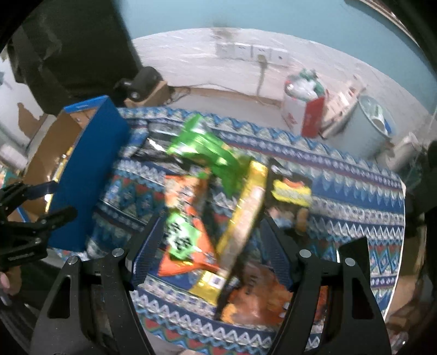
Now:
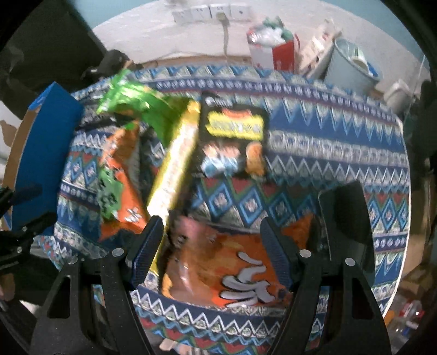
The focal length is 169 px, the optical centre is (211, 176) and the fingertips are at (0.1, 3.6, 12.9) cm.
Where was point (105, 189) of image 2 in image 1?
[180, 232]
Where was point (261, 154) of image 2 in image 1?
[306, 217]
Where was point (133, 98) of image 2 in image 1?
[212, 152]
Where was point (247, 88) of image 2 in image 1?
[298, 157]
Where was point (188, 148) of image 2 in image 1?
[255, 207]
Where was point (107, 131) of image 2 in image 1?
[166, 167]
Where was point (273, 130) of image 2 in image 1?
[313, 196]
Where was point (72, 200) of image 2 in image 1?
[119, 227]
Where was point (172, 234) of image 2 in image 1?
[243, 274]
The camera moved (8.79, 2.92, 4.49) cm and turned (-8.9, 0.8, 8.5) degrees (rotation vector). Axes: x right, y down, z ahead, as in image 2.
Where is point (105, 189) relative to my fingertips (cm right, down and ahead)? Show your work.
Same point in image 1: (180, 232)
Lens distortion: too large to triangulate
Depth ≈ 16.5 cm
Right of the camera ≈ -12.2 cm
Down from the camera ≈ 1.4 cm
From the fingertips = (right, down, depth) - fingertips = (-12.2, 1.4, 16.5) - (0.1, 3.6, 12.9) = (-12.3, -2.2, 3.6) cm
Is that point where the fingertips would close? no
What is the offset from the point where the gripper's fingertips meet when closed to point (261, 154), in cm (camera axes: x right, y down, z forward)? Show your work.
Same point in image 1: (306, 217)
Lens distortion: too large to triangulate
Depth ≈ 17.7 cm
Right of the camera ≈ 5.4 cm
Down from the camera ≈ -2.4 cm
From the fingertips = (right, down, depth) - fingertips = (5.4, -2.4, 17.7) - (0.1, 3.6, 12.9) = (5.3, -6.0, 4.8) cm
Is that point where the fingertips would close? no
